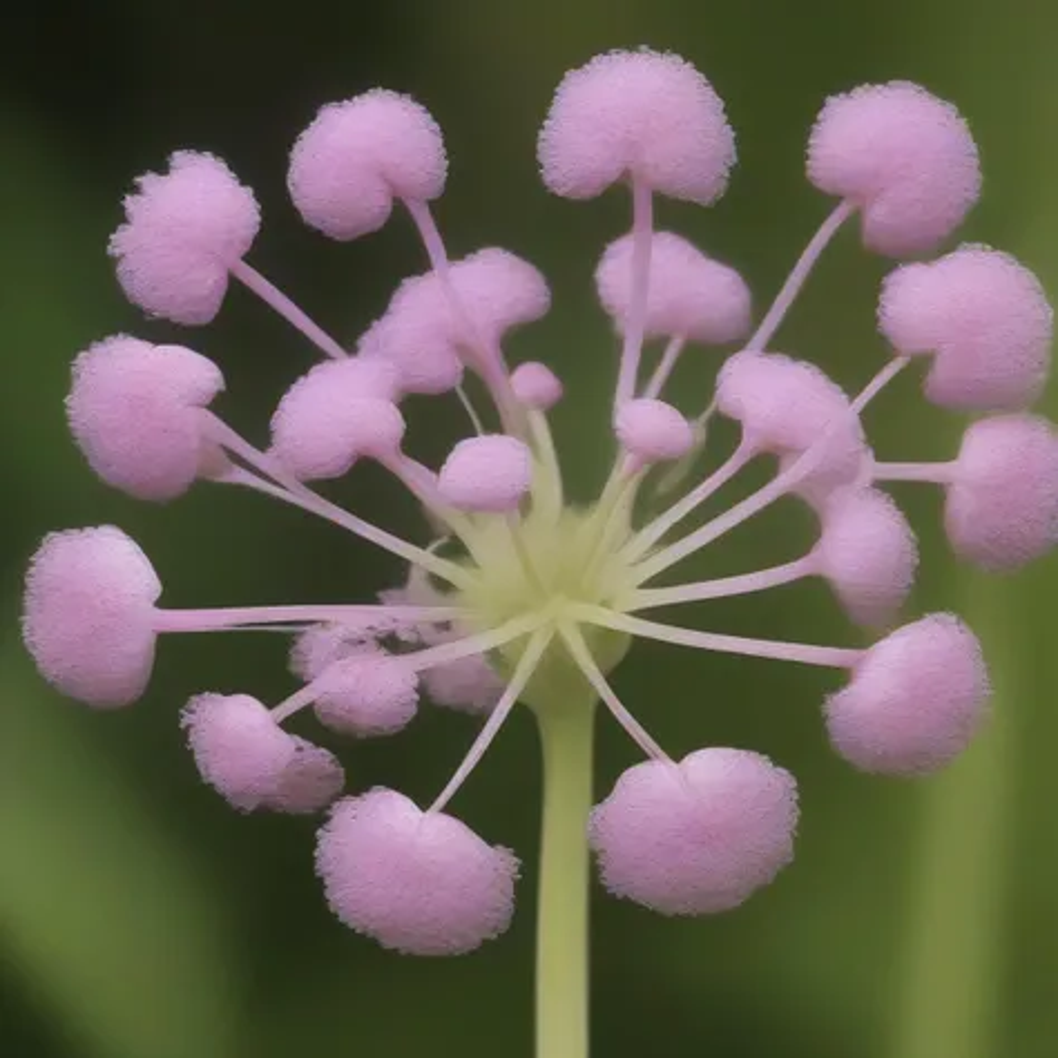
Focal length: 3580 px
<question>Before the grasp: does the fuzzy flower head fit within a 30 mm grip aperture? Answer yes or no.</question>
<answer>No</answer>
